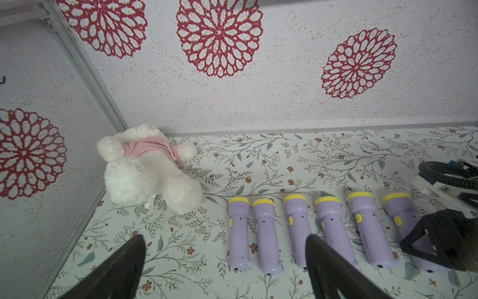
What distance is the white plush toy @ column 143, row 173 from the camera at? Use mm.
278 mm, roughly.
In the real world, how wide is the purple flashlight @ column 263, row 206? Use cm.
3.6 cm or so.
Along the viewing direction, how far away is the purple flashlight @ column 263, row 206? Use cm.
I'd estimate 34.0 cm.
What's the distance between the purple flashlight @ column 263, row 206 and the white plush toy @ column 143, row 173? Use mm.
approx 230 mm
